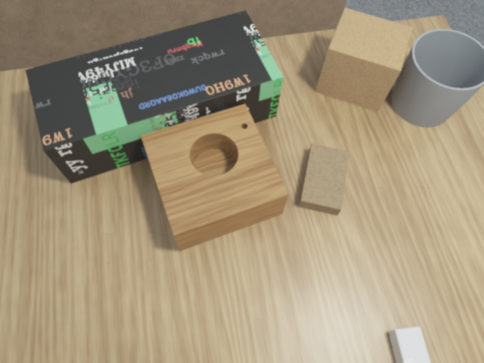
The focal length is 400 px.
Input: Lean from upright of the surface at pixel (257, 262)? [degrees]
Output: 90
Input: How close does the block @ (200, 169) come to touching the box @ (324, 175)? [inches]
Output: 0.8
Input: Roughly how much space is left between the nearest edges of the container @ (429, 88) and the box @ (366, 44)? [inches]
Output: 0.2
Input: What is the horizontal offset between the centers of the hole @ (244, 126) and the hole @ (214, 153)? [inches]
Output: 1.8
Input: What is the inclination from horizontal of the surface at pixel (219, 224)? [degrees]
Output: 90
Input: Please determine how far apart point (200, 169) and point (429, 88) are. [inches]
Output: 10.3
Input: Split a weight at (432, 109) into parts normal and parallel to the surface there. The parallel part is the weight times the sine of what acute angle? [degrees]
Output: 86
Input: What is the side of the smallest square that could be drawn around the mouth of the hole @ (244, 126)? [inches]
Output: 0.3
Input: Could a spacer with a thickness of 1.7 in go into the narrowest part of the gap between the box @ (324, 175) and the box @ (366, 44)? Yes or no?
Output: Yes.
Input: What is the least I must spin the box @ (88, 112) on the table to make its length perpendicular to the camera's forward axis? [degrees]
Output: 22
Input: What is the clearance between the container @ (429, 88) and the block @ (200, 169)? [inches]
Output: 7.2
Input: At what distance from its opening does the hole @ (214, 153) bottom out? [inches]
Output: 1.3
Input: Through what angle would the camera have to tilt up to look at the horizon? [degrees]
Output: 64
